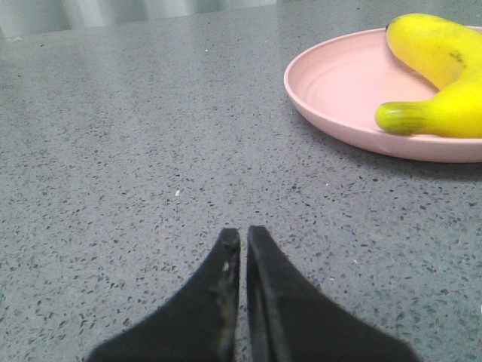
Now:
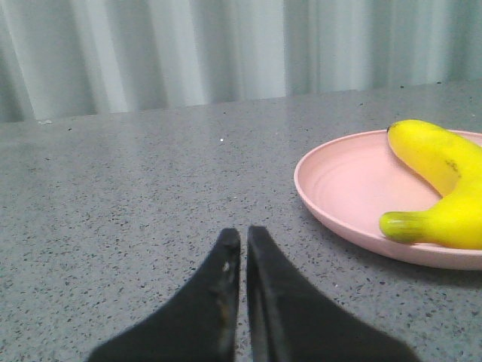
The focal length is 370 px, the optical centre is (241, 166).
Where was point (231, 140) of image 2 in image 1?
[217, 50]
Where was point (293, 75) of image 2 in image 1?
out of view
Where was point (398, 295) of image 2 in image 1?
[391, 190]
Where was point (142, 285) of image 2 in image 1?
[124, 192]
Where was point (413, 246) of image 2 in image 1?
[411, 138]
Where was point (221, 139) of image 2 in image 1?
[206, 50]
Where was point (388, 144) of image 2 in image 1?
[386, 43]
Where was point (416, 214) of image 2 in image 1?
[416, 104]
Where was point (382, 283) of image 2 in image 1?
[375, 180]
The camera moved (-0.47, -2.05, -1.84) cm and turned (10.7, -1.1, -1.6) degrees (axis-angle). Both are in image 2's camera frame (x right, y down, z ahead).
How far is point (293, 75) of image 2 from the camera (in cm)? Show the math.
In image 1: out of view, so can't triangulate
Estimated depth ≈ 67.5 cm
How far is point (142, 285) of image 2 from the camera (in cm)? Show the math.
In image 1: (124, 192)
Lens distortion: small
With the camera's turn undone = (124, 192) rotated by (-10.7, 1.1, 1.6) degrees = (127, 260)
Disparity in y = 260 − 285 = -25 px
Pixels from centre = 260 − 166 = 94 px
Depth = (focal length × move down − pixels from centre × move ahead) / disparity = (370 × (-2.05) − 94 × (-1.84)) / (-25) = (-758.5 − (-172.96)) / (-25) = -585.54 / (-25) = 23.4 cm
